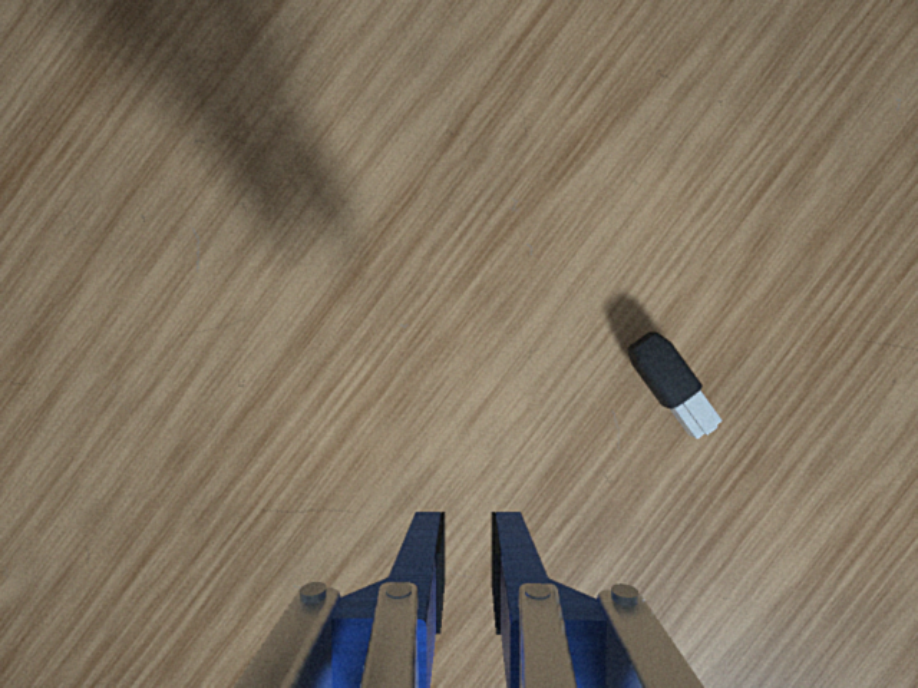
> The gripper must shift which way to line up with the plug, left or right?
right
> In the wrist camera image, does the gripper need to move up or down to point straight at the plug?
up
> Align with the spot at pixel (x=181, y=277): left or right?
left
